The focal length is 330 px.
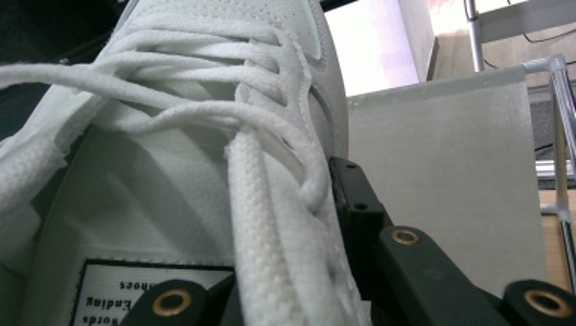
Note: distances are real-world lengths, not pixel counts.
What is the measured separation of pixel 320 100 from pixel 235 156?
6.9cm

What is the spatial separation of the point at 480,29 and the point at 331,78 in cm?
165.0

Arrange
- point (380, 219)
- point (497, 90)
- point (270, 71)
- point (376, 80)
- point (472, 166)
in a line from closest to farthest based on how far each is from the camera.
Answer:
point (380, 219), point (270, 71), point (472, 166), point (497, 90), point (376, 80)

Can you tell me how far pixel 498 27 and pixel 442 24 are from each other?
1.022 m

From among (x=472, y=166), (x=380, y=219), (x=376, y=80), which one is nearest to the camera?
(x=380, y=219)

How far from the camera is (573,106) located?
231 millimetres

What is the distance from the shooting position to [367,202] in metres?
0.084

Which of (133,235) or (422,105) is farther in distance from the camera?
(422,105)

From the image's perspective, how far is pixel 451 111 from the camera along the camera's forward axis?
28.5cm

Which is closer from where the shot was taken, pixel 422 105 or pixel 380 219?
pixel 380 219

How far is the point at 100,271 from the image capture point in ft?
0.298

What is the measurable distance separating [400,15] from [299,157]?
5.494ft

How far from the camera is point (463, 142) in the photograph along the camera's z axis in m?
0.256

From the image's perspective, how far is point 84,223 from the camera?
9.5cm

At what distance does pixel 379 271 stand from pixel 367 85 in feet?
6.059

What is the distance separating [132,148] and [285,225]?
2.29 inches

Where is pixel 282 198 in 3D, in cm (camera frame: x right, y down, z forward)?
(-0.1, 0.8, 7.1)

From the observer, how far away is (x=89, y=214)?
96 millimetres

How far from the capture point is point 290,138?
83 mm

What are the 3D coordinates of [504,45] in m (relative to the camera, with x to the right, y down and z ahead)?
(1.244, -0.674, 1.832)

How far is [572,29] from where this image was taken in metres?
1.671

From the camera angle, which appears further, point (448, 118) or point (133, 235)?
point (448, 118)

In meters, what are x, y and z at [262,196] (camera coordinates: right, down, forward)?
(-0.005, 0.007, 0.069)
